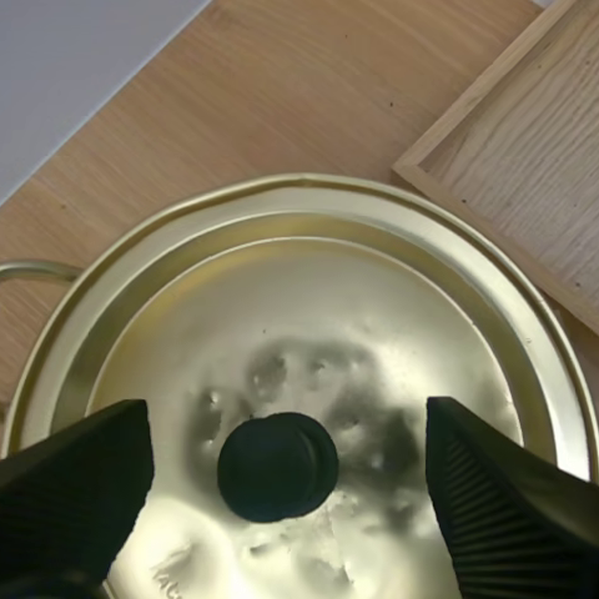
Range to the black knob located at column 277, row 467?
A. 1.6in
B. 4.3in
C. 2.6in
B
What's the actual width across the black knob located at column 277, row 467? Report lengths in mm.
23mm
